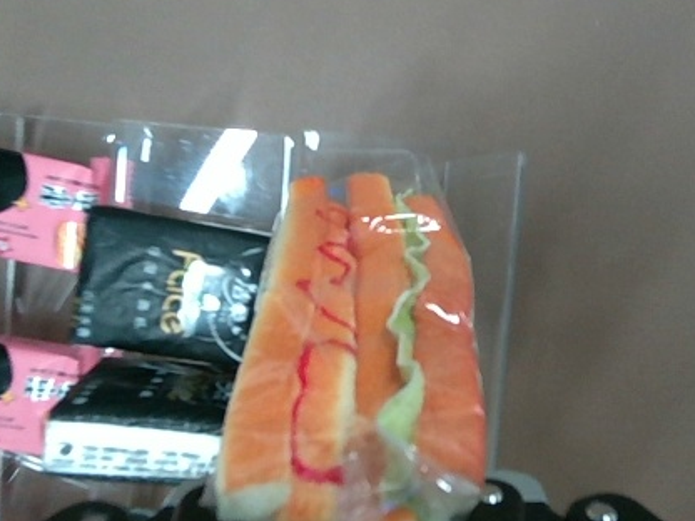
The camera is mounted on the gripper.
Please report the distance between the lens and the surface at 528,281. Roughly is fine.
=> 37 centimeters
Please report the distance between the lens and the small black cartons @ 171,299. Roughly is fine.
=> 25 centimeters
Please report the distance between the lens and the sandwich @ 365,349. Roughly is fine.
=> 15 centimeters
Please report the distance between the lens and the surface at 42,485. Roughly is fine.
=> 38 centimeters
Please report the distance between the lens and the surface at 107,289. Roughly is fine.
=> 25 centimeters
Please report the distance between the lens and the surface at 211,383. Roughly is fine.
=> 26 centimeters
